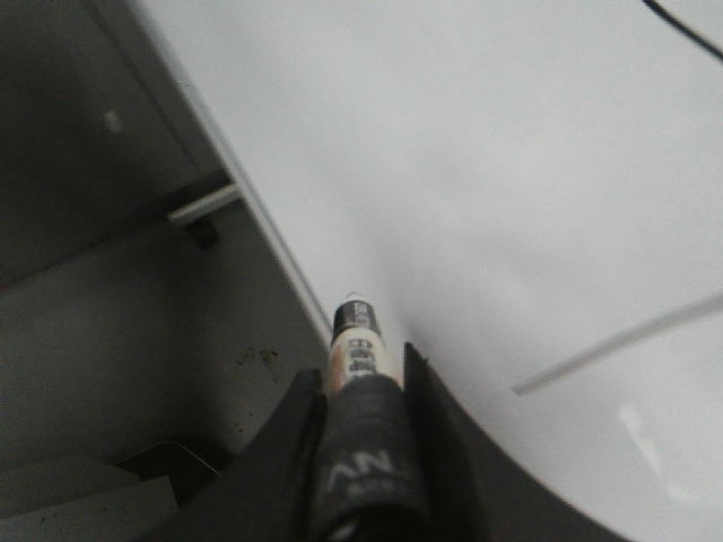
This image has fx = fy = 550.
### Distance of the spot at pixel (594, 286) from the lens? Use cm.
22.2

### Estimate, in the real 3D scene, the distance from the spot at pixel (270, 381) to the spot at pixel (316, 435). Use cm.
104.0

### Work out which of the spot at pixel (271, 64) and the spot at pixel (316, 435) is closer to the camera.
spot at pixel (316, 435)

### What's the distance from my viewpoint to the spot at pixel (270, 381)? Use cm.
109.1

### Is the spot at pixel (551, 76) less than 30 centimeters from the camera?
Yep.

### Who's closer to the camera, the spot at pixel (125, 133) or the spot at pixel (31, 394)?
spot at pixel (125, 133)

